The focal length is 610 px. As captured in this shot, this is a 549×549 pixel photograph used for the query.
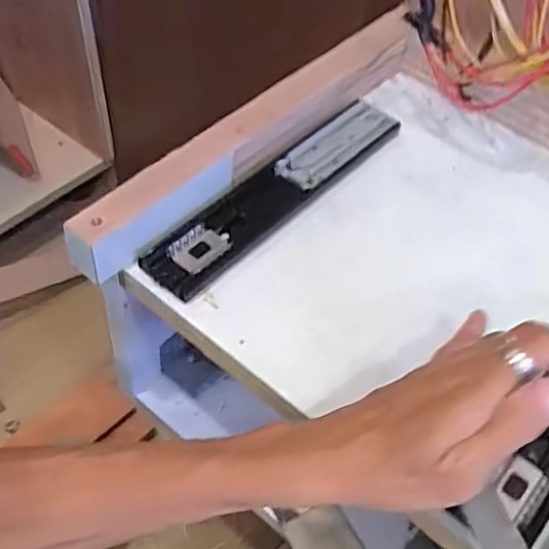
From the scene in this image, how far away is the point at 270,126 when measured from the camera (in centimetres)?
47.3

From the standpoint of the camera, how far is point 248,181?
18.52 inches

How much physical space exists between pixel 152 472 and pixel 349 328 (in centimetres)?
16.4

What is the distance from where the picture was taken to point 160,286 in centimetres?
39.6

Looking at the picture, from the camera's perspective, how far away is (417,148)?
20.63 inches

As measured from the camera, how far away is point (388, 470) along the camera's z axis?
0.28 metres

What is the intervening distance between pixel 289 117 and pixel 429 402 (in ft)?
0.89

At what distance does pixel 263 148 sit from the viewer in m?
0.48

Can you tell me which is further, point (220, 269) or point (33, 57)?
point (33, 57)

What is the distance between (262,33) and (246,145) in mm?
694

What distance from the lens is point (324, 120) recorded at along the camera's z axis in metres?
0.52

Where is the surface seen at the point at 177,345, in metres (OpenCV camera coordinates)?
(-0.090, 0.067, 0.550)

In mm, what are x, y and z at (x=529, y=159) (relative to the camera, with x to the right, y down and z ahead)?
(204, -88, 531)

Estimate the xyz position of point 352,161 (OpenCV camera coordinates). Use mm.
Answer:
(58, -83, 500)

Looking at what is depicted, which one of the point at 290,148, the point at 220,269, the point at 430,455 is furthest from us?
the point at 290,148

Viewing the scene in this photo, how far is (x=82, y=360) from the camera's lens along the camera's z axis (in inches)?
38.85

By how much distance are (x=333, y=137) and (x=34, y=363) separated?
683 mm

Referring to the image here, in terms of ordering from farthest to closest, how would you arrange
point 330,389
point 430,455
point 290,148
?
point 290,148
point 330,389
point 430,455

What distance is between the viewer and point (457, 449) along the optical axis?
0.903ft

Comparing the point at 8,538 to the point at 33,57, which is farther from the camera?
the point at 33,57

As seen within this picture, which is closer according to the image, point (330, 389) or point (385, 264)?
point (330, 389)

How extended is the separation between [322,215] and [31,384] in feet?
2.31

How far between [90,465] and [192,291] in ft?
0.45
